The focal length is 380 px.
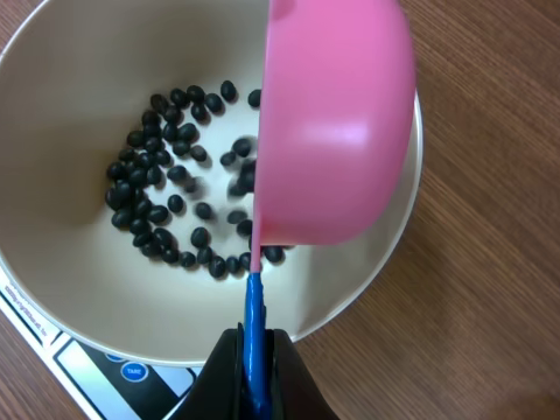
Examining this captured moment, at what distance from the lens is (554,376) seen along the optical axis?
220 millimetres

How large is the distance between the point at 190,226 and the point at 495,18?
242 millimetres

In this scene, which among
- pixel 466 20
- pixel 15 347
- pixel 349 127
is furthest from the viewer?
pixel 466 20

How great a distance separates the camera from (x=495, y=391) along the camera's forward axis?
21.9 centimetres

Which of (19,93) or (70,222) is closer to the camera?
(19,93)

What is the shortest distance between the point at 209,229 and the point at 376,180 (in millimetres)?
121

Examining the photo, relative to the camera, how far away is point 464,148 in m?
0.243

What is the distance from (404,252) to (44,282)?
0.189 meters

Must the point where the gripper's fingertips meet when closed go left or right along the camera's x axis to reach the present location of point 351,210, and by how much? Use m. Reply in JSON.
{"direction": "right", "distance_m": 0.024}

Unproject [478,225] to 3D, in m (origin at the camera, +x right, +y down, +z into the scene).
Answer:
(0.119, 0.010, 0.235)

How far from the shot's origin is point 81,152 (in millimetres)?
181

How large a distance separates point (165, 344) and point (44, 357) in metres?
0.124

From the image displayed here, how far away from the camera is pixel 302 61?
8.4 cm

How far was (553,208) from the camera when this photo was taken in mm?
237

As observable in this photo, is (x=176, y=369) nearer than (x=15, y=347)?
Yes

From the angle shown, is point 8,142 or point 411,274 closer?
point 8,142

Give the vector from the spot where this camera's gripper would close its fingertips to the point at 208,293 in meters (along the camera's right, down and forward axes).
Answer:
(-0.028, 0.005, 0.084)

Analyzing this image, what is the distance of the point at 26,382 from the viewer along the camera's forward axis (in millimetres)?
218

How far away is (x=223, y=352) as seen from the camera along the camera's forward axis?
77mm

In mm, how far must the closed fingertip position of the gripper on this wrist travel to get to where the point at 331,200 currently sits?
42

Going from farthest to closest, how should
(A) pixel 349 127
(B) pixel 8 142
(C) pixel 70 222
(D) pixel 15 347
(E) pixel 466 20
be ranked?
(E) pixel 466 20 → (D) pixel 15 347 → (C) pixel 70 222 → (B) pixel 8 142 → (A) pixel 349 127

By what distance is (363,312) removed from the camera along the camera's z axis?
22.6cm

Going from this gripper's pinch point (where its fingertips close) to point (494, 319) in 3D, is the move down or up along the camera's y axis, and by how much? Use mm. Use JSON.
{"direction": "down", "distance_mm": 28}

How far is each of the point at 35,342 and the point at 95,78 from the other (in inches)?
5.95

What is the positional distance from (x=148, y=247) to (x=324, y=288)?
0.093 m

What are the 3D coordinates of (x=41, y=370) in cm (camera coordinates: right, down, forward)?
(-14.5, 9.8, 21.9)

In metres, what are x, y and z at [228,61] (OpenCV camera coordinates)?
(-0.028, -0.079, 0.199)
